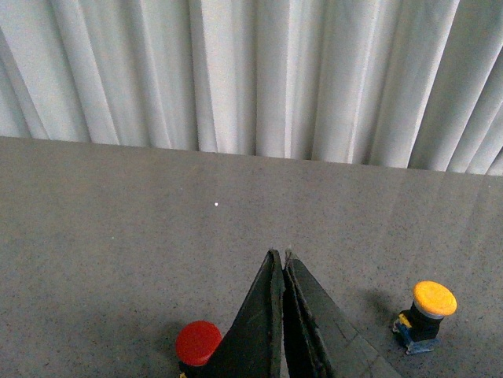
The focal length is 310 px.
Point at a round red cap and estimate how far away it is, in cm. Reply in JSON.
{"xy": [197, 342], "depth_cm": 25.6}
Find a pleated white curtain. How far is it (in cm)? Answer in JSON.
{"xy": [252, 72], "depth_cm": 65.2}
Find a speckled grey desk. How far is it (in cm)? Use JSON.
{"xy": [118, 228], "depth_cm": 49.7}
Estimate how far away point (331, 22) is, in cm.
57.1
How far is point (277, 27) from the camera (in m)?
0.571
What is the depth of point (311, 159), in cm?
74.9
